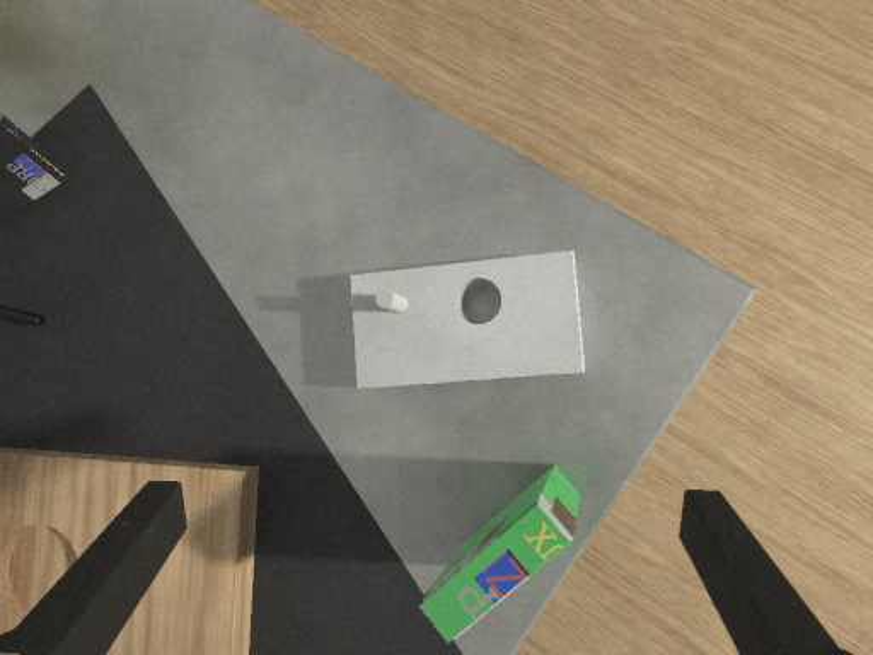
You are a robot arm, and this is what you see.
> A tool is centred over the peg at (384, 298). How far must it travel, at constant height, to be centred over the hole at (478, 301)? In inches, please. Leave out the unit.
1.3
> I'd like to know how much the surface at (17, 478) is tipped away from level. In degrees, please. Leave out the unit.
0
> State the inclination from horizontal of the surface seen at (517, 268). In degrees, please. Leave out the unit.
0
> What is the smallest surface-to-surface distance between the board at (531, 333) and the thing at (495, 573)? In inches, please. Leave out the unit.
1.4
